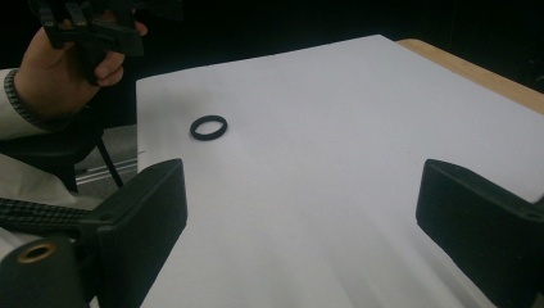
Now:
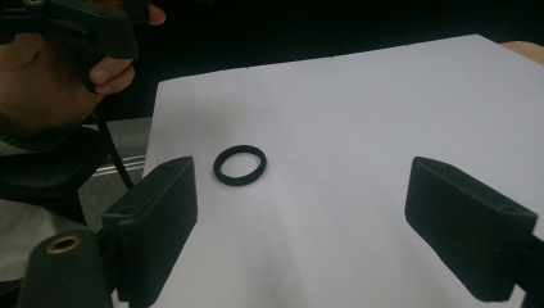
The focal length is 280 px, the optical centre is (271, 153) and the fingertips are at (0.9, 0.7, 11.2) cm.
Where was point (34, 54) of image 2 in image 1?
[60, 56]
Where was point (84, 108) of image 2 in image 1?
[85, 97]
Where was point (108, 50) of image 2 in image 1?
[125, 51]
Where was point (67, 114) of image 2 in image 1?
[73, 102]
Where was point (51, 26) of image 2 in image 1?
[92, 37]
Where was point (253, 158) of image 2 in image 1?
[218, 123]
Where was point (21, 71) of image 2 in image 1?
[51, 69]
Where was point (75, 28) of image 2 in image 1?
[107, 38]
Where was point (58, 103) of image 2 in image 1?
[68, 93]
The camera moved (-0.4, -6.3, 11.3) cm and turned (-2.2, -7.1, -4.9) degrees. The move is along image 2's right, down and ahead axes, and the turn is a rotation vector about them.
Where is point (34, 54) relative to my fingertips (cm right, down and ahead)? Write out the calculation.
In image 1: (60, 56)
Lens distortion: small
Without the rotation = (60, 56) rotated by (2.2, 7.1, 4.9) degrees = (116, 37)
Shift in x = 116 - 34 = 82 px
Pixels from centre = 116 - 271 = -155 px
Depth = (focal length × move right - pixels from centre × move ahead) / shift = (280 × (-0.4) - (-155) × 11.3) / 82 = (-112 - (-1751.5)) / 82 = 1639.5 / 82 = 20.0 cm
Right of the camera ≈ -17.2 cm
Down from the camera ≈ -7.2 cm
From the fingertips = (right, down, depth) - fingertips = (-17.2, -7.2, 20.0) - (0.9, 0.7, 11.2) = (-18.1, -7.9, 8.8) cm
Between the fingers? no
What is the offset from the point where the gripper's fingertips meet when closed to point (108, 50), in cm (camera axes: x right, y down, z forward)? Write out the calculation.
In image 1: (125, 51)
Lens distortion: small
Without the rotation = (125, 51) rotated by (2.2, 7.1, 4.9) degrees = (174, 34)
Shift in x = 174 - 108 = 66 px
Pixels from centre = 174 - 271 = -97 px
Depth = (focal length × move right - pixels from centre × move ahead) / shift = (280 × (-0.4) - (-97) × 11.3) / 66 = (-112 - (-1096.1)) / 66 = 984.1 / 66 = 14.9 cm
Right of the camera = (x - centre x) × depth / focal length = (108 - 271) × 14.9 / 280 = -8.7 cm
Down from the camera = (y - centre y) × depth / focal length = (50 - 153) × 14.9 / 280 = -5.5 cm
From the fingertips = (right, down, depth) - fingertips = (-8.7, -5.5, 14.9) - (0.9, 0.7, 11.2) = (-9.6, -6.2, 3.7) cm
Between the fingers? no
